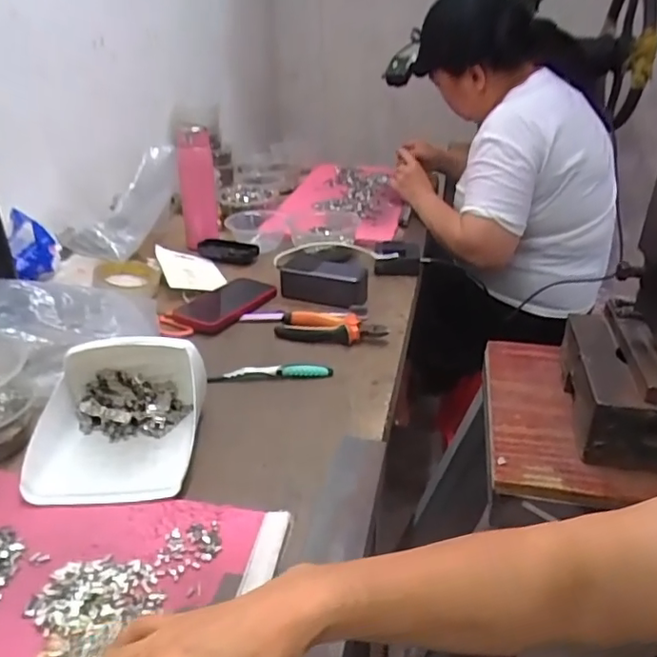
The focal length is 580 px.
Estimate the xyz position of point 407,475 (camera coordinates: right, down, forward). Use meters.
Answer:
(0.204, 0.383, 1.501)

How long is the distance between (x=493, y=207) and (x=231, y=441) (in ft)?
2.223

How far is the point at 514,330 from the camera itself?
1.194 m

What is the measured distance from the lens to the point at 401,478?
58.76 inches

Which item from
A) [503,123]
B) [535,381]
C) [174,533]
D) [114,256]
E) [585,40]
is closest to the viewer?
[174,533]

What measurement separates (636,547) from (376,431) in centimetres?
29.0

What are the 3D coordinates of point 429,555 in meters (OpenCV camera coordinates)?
(0.068, 0.151, 0.385)

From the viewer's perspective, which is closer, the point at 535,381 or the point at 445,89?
the point at 535,381

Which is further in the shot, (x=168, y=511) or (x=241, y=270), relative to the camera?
(x=241, y=270)

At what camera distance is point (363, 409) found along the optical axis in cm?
65.3

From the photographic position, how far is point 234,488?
1.754ft

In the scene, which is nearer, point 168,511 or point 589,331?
point 168,511

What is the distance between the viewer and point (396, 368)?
0.727 metres

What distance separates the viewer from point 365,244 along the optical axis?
103.7 centimetres

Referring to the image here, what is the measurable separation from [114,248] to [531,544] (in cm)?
76.9

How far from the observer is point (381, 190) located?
4.419ft

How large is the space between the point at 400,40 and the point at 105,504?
88.37 inches

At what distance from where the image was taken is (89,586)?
433 mm

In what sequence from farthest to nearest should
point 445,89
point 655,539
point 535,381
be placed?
point 445,89 → point 535,381 → point 655,539

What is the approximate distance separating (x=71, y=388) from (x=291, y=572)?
377 mm

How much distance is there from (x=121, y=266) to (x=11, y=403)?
0.389 metres

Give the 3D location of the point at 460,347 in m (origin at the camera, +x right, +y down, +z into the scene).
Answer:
(0.280, 0.039, 1.224)

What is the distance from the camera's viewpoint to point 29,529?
484 millimetres
